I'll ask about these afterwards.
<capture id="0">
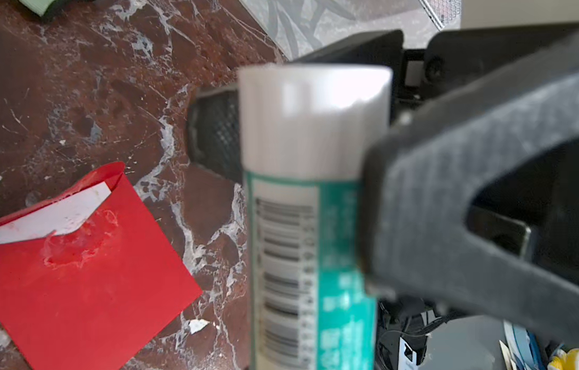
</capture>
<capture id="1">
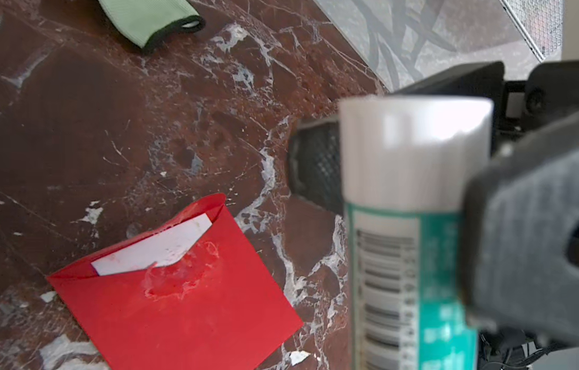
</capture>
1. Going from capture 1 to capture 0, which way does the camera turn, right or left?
right
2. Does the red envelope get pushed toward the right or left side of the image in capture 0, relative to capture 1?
left
